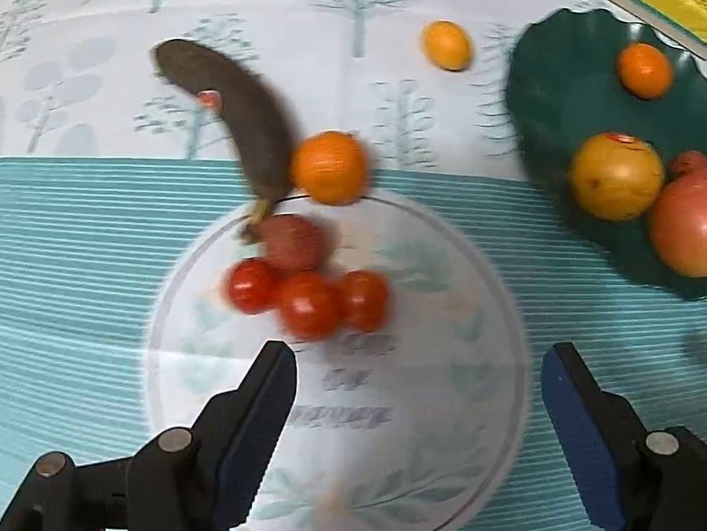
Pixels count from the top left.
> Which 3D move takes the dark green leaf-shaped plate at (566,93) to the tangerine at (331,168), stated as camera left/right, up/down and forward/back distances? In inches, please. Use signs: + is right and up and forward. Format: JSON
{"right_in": -6.0, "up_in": -2.7, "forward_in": -3.4}
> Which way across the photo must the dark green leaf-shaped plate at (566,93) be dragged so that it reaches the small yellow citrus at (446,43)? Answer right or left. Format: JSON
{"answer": "left"}
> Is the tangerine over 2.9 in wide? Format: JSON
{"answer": false}
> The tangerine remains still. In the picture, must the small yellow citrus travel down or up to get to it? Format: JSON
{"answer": "down"}
